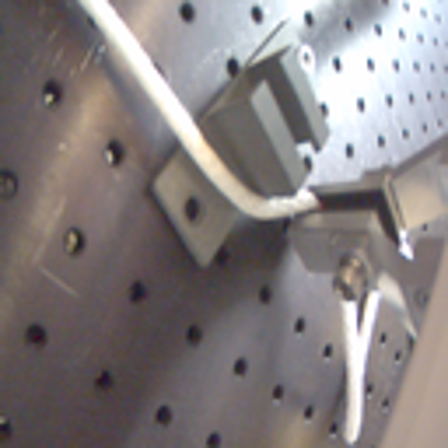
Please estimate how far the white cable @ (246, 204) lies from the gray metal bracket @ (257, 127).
2.4 centimetres.
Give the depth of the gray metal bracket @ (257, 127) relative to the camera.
11.2 centimetres.
